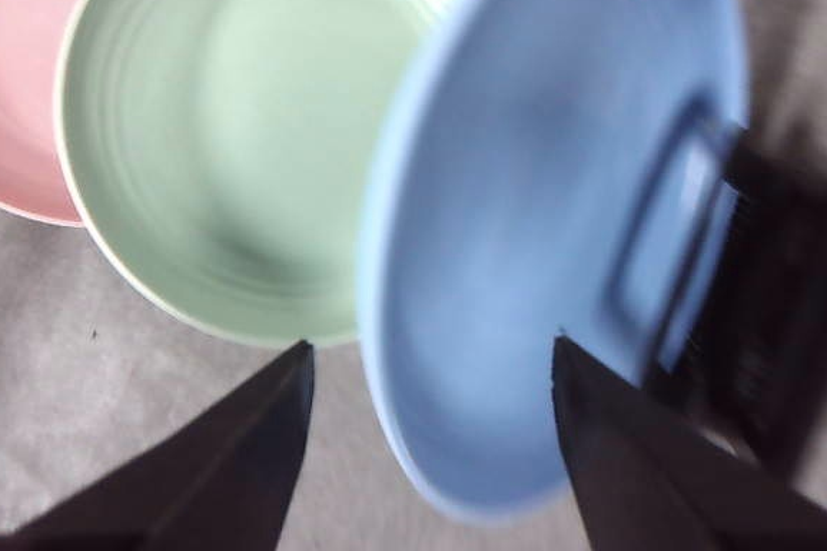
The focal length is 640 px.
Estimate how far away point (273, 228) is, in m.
0.307
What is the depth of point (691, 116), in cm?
25.2
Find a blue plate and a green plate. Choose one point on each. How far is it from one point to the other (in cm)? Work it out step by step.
Blue plate: pixel (561, 208), depth ≈ 23.9 cm
Green plate: pixel (232, 109), depth ≈ 29.6 cm
Offset in the image plane ≈ 14.6 cm
Depth offset = 29.6 - 23.9 = 5.7 cm
Straight-line distance = sqrt(offset in the image plane^2 + depth offset^2) = sqrt(14.6^2 + 5.7^2) = 15.7 cm
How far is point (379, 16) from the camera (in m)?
0.309
